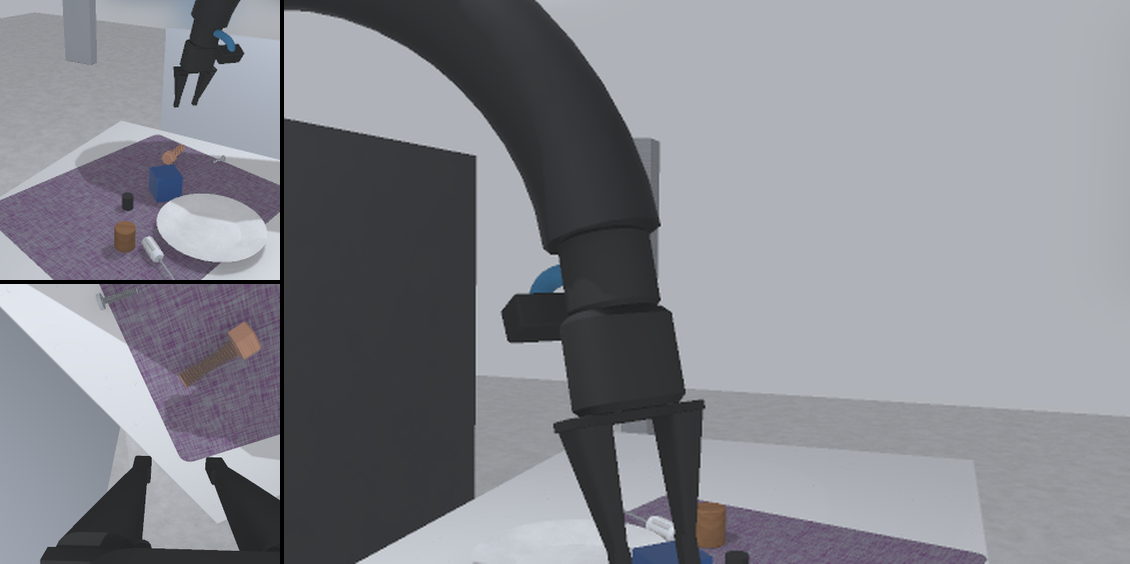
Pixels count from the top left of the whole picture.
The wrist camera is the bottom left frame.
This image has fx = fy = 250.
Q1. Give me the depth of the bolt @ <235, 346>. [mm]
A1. 199 millimetres

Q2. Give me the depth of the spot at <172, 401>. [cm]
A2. 24.9 centimetres

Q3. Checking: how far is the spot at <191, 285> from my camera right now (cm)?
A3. 19.6 centimetres

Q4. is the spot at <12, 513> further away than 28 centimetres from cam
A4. yes

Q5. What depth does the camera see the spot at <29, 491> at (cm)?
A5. 45.7 centimetres

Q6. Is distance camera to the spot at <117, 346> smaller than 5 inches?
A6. no

